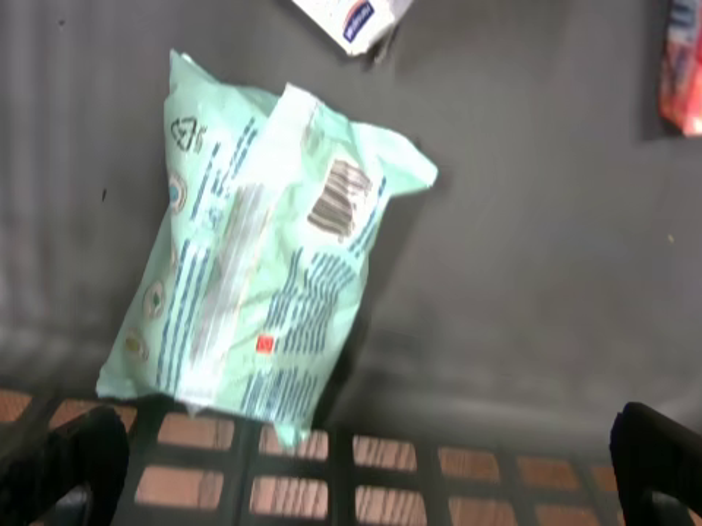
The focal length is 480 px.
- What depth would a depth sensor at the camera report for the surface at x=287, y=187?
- 13.4 cm
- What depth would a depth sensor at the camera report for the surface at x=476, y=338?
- 19.1 cm
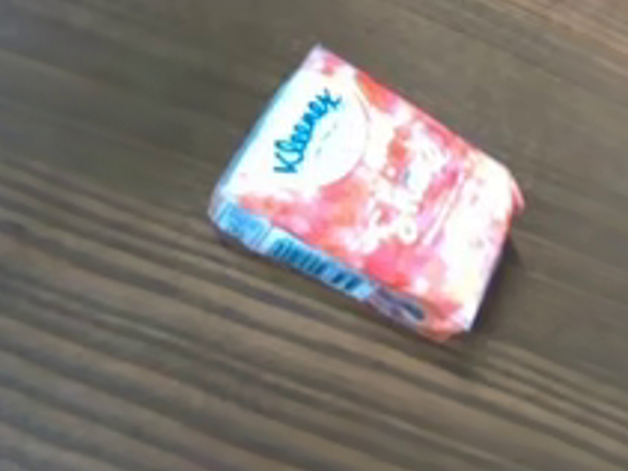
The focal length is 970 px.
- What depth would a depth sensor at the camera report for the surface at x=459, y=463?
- 26.6 cm
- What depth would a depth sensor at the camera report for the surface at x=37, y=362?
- 24.9 cm
